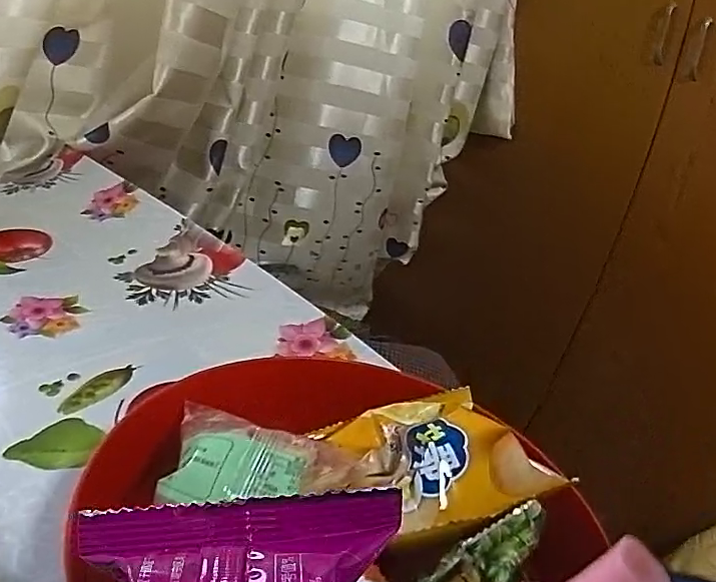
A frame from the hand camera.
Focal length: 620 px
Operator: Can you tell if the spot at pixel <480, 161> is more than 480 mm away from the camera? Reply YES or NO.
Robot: YES
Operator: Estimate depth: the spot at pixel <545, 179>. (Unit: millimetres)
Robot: approx. 932 mm
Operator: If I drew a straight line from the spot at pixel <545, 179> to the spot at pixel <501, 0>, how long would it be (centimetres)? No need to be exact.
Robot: approx. 29 cm
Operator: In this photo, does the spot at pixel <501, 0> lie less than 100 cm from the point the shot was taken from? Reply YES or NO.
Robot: YES
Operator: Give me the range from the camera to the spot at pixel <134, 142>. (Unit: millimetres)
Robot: approx. 571 mm
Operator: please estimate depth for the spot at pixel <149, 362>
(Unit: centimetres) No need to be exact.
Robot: approx. 34 cm
